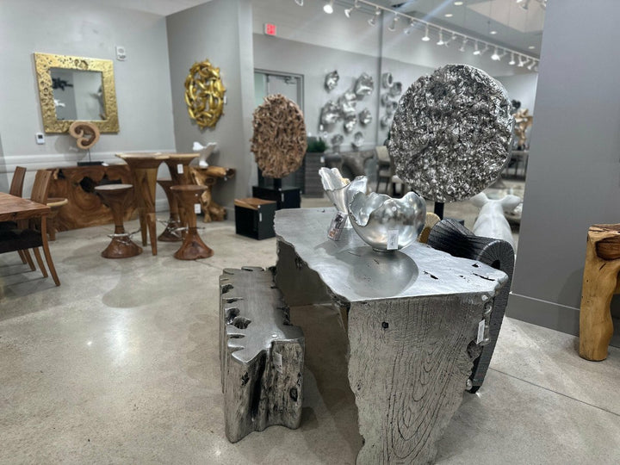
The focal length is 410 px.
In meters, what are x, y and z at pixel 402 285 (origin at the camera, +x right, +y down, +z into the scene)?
(0.34, 0.19, 1.50)

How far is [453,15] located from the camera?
8336 millimetres

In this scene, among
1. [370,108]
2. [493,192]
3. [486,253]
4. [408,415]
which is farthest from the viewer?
[370,108]

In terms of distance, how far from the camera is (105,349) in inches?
93.6

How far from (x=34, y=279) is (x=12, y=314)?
718 mm

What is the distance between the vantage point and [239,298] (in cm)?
207

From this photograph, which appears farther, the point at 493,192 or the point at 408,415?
the point at 493,192

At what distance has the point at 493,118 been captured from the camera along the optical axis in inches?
84.7

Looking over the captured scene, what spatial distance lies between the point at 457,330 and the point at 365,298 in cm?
37

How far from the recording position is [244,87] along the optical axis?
507 centimetres

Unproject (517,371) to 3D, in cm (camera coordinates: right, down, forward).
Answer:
(111, 74, 219)

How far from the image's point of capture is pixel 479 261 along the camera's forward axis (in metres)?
1.79

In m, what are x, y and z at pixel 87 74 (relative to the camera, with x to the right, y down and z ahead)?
(-2.82, -2.00, 5.21)

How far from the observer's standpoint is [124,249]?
4043mm

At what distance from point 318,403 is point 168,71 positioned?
555 centimetres

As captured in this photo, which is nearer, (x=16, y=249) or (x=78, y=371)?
(x=78, y=371)

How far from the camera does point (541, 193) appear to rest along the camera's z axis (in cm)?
258

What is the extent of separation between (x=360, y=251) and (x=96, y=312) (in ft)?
6.56

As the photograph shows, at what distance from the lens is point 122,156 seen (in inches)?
152

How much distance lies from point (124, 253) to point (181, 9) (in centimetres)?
390

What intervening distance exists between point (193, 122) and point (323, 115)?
2897mm

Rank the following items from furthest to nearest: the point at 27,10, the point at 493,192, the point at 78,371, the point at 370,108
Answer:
the point at 370,108
the point at 493,192
the point at 27,10
the point at 78,371

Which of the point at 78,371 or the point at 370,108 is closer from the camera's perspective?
the point at 78,371
